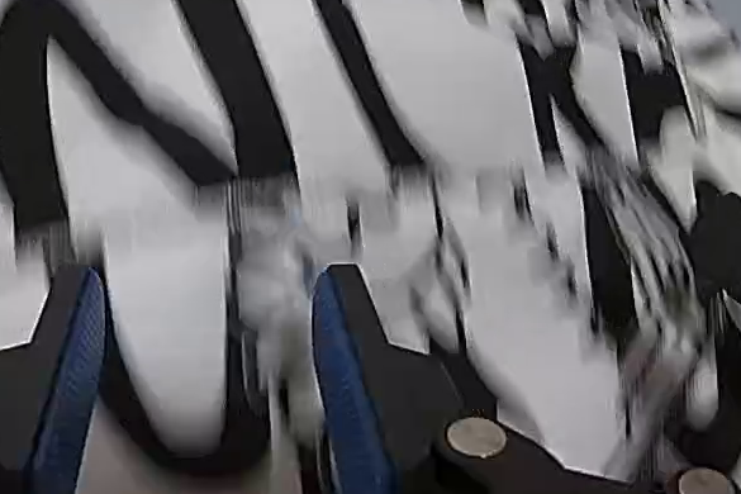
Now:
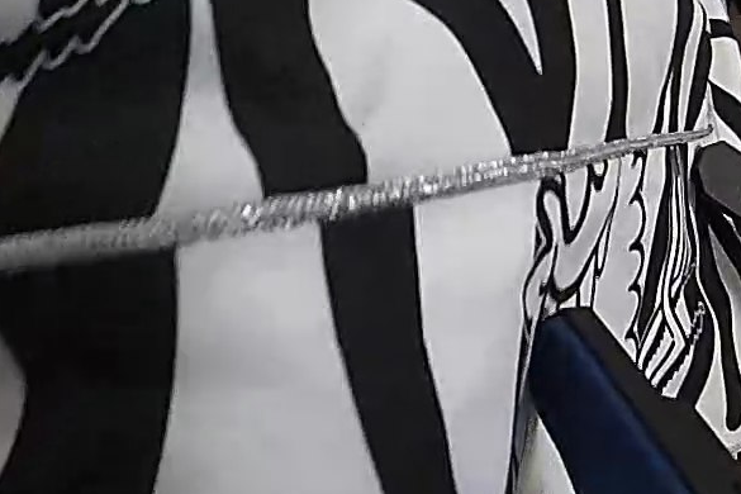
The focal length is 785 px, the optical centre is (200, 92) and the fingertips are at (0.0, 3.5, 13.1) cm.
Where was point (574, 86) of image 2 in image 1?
[294, 163]
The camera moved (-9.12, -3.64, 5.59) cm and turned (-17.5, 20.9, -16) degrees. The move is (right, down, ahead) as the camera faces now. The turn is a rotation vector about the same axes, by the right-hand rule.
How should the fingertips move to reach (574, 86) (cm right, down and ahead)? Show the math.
Match in image 1: (294, 163)
Lens distortion: large, but it has little effect on this depth
With the camera's turn undone = (294, 163) rotated by (17.5, -20.9, 16) degrees = (14, -98)
Shift in x = 14 - 574 = -560 px
Pixels from centre = 14 - 200 = -186 px
Depth = (focal length × move right - pixels from centre × move ahead) / shift = (785 × (-9.12) - (-186) × 5.59) / (-560) = (-7159.2 - (-1039.74)) / (-560) = -6119.46 / (-560) = 10.9 cm
Right of the camera ≈ 5.6 cm
Down from the camera ≈ -0.1 cm
From the fingertips = (right, down, depth) - fingertips = (5.6, -0.1, 10.9) - (0.0, 3.5, 13.1) = (5.6, -3.6, -2.2) cm
Between the fingers? no
